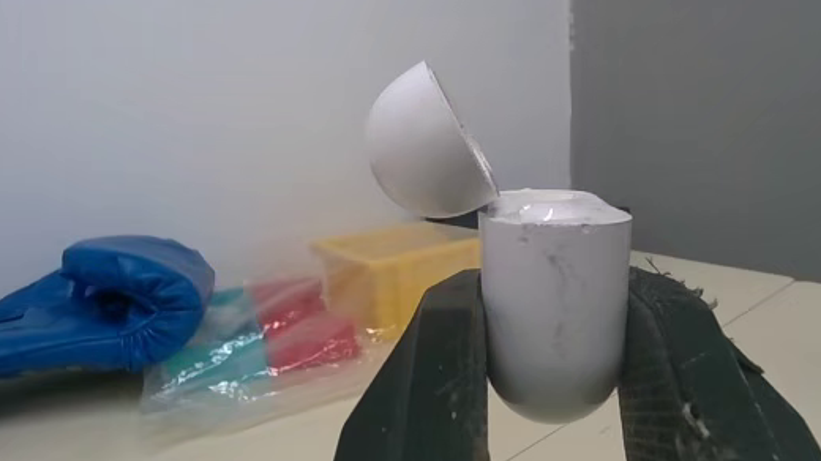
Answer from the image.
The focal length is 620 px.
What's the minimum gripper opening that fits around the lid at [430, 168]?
Roughly 0.014 m.
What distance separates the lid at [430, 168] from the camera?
Roughly 0.082 m.
